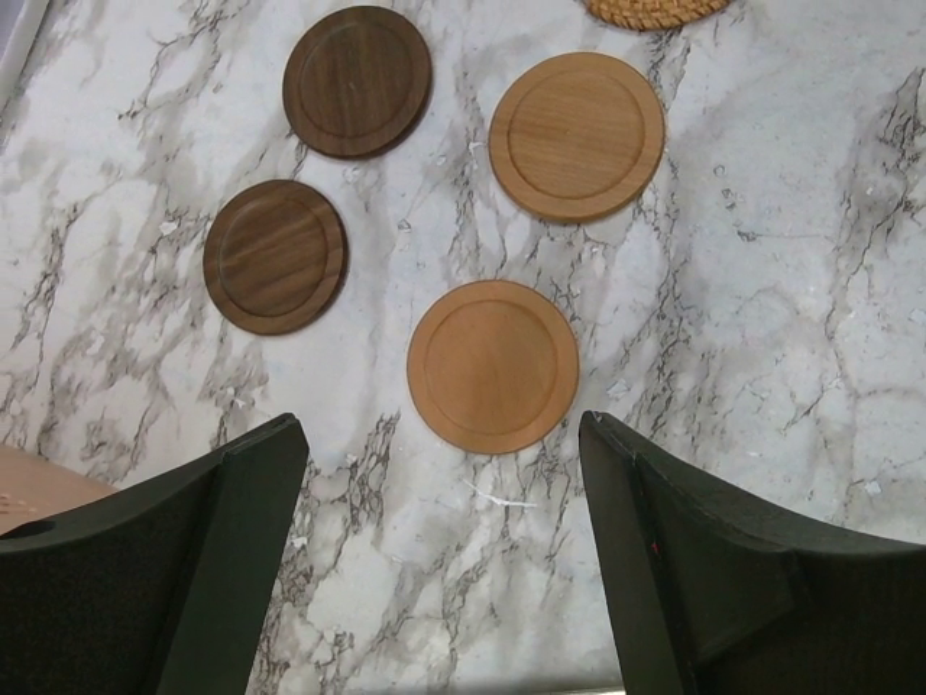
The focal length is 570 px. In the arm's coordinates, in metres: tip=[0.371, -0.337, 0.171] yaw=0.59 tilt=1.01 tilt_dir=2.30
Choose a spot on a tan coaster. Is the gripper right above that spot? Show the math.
Tan coaster: pixel (576, 136)
Where the gripper would land: (513, 423)
Offset right in the image ≈ 0.036 m
Offset up in the image ≈ 0.147 m
Image right, in the arm's axes = (cos(yaw), sin(yaw)) = (cos(0.59), sin(0.59)) = (0.831, 0.556)
Image up, in the arm's axes = (-sin(yaw), cos(yaw)) = (-0.556, 0.831)
Move = offset right · image right + offset up · image up = 0.036 · (0.831, 0.556) + 0.147 · (-0.556, 0.831) = (-0.052, 0.142) m
New position = tip + move = (0.371, -0.337) + (-0.052, 0.142) = (0.319, -0.195) m
Distance to move = √((-0.052)² + 0.142²) = 0.151 m
Lined up (within 0.02 m)? 0.151 ≥ 0.02, so no
